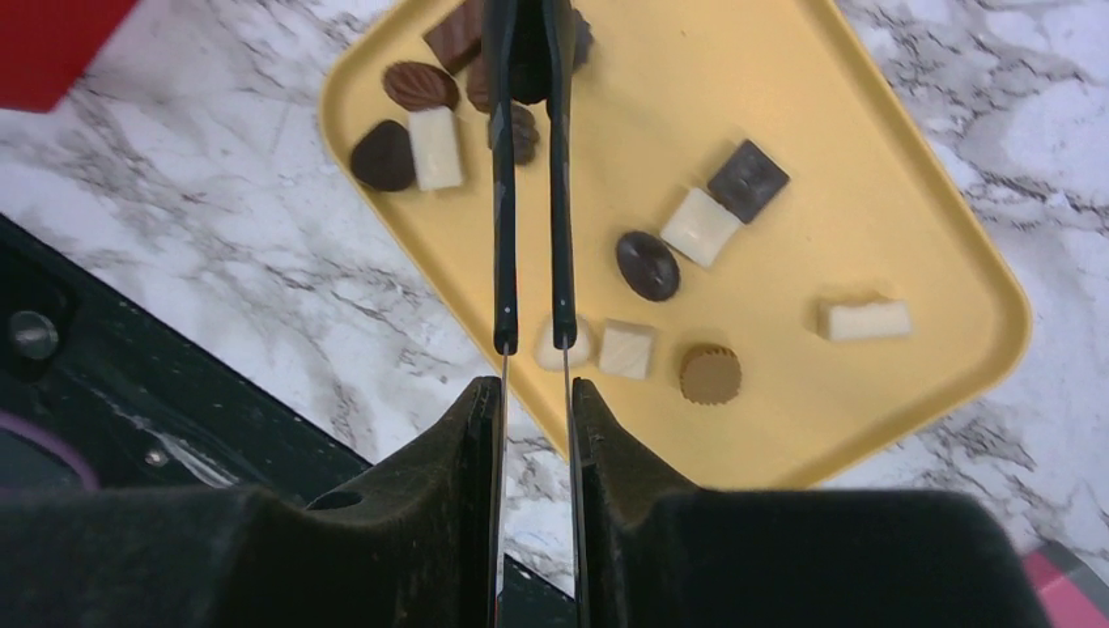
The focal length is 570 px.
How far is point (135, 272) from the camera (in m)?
0.325
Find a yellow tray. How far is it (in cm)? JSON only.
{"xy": [710, 72], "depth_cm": 25.9}
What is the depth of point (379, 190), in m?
0.272
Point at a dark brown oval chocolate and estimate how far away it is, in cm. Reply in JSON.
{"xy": [645, 258], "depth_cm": 26.1}
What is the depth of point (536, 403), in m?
0.301
